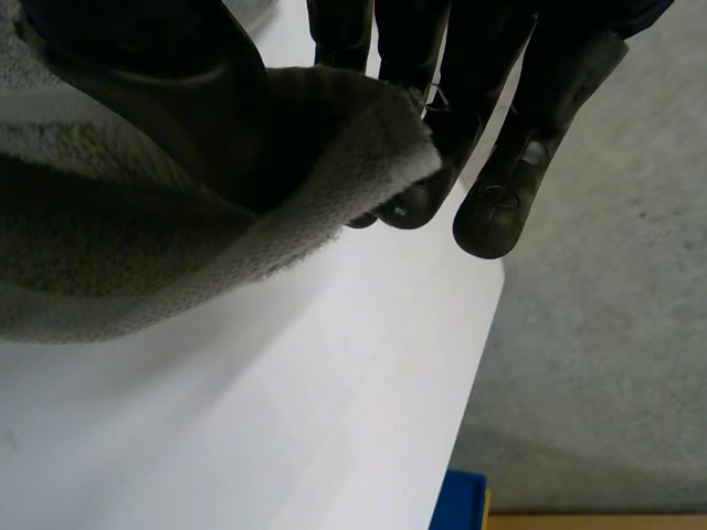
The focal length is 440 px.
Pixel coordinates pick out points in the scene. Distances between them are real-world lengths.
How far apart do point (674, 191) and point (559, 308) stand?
0.790 feet

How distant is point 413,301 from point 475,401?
0.531 meters

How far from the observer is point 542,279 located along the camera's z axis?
2.353 feet

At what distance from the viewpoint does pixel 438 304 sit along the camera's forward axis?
49.3 cm

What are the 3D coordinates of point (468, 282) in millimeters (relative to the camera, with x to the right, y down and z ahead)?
(161, 28, 587)

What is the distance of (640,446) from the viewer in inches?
30.17

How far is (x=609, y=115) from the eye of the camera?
0.583m

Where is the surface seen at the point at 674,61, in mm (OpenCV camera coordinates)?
(401, -247, 532)

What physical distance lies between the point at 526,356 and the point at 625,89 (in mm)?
458

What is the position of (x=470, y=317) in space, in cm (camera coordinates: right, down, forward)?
(15.3, 7.2, 55.3)

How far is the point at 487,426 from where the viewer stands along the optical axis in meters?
0.895

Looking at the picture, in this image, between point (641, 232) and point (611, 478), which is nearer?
point (641, 232)

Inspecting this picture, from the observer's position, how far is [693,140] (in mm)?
557

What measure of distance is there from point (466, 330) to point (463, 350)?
32 mm

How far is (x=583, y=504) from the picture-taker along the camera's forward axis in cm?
87.2

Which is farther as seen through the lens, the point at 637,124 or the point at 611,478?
the point at 611,478

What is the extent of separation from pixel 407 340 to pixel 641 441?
24.73 inches

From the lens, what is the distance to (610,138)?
0.594 metres

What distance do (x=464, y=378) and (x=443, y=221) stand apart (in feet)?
0.670

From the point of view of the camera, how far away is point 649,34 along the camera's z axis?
0.532 metres
